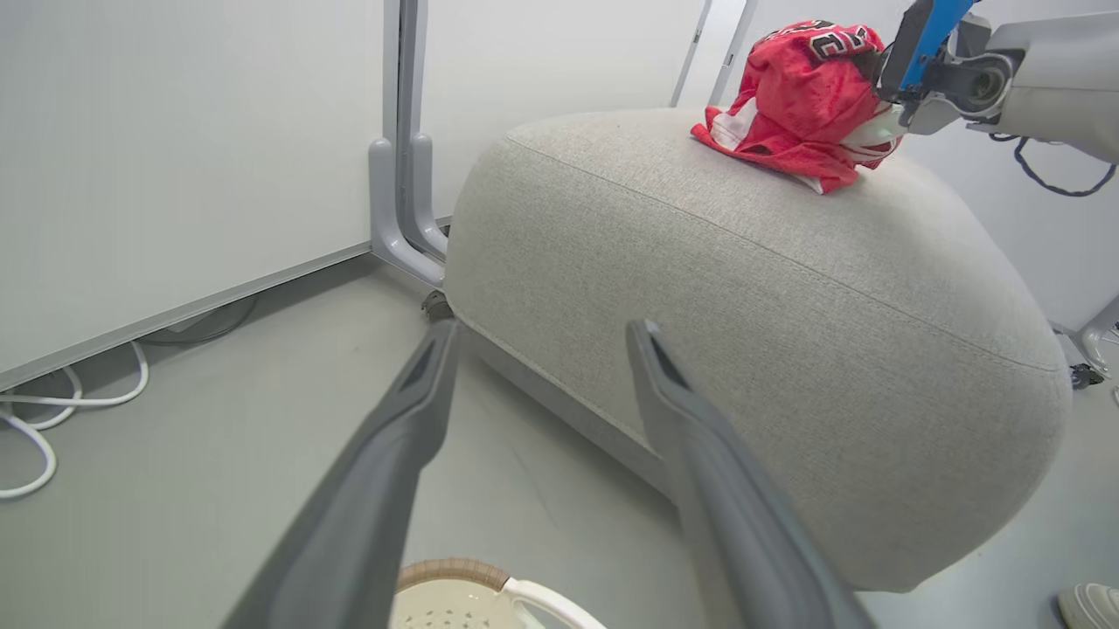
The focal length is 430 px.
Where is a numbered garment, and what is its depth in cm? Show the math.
Location: (809, 125)
Edge pixels: (771, 168), (873, 30)
Span in the image = √((873 - 771)² + (168 - 30)²) = 172 px
Real span ≈ 14.1 cm
Depth = focal length × real span / span in the image = 430 × 14.1 / 172 = 35.2 cm
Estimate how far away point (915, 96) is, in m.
0.312
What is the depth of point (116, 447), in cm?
41.2
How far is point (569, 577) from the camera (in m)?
0.413
